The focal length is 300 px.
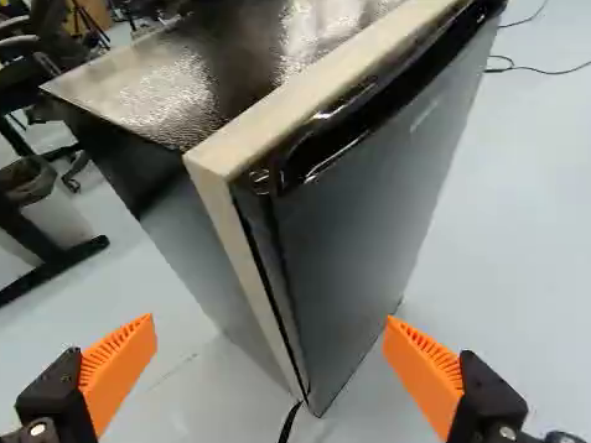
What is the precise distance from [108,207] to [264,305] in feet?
4.834

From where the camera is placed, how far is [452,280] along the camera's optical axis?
39.54 inches

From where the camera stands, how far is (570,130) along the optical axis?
1.506 meters

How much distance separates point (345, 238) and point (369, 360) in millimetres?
674

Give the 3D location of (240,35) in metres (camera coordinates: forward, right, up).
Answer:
(0.396, -0.070, 0.233)

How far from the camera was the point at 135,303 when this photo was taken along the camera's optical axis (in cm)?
104.8

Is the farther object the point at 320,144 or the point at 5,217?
the point at 5,217

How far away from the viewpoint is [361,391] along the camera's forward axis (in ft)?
2.573

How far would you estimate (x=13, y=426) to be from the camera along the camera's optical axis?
0.775 m

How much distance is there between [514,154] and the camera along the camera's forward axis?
142.3cm

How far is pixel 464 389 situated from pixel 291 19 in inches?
17.55

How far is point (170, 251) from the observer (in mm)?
525

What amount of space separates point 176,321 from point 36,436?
3.282ft

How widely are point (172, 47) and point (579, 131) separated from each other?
183.9cm

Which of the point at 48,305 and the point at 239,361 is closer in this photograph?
the point at 239,361

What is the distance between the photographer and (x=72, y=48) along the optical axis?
1.317m

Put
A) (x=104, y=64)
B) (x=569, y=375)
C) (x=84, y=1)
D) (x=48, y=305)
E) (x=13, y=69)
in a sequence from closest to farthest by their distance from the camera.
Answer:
(x=104, y=64) → (x=569, y=375) → (x=48, y=305) → (x=13, y=69) → (x=84, y=1)

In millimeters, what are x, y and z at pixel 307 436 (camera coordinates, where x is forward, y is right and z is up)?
(718, 34, -563)

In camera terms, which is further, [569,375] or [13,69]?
[13,69]

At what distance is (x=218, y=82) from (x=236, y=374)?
0.809 m

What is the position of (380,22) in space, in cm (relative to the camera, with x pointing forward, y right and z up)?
(35.0, 9.0, 21.1)

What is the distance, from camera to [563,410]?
2.386 ft

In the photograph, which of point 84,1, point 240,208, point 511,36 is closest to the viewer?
point 240,208
